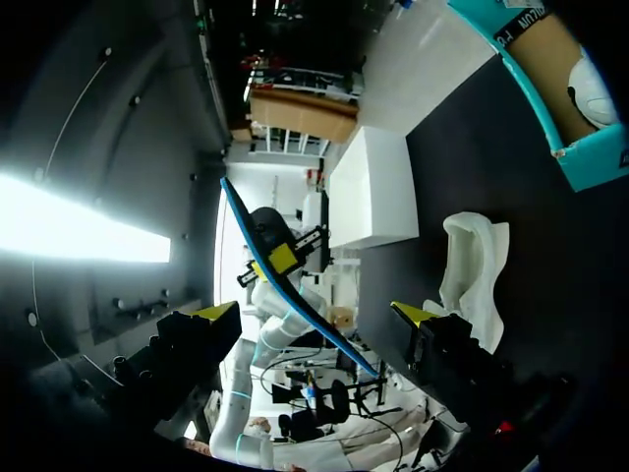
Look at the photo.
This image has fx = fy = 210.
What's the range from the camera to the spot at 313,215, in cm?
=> 176.4 centimetres
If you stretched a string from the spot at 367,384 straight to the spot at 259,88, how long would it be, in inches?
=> 162.1 inches
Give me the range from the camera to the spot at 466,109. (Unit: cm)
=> 29.4 centimetres
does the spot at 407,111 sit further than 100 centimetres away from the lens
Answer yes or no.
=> yes
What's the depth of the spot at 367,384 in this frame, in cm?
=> 161.8 centimetres
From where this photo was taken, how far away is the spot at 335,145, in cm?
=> 414.6 centimetres
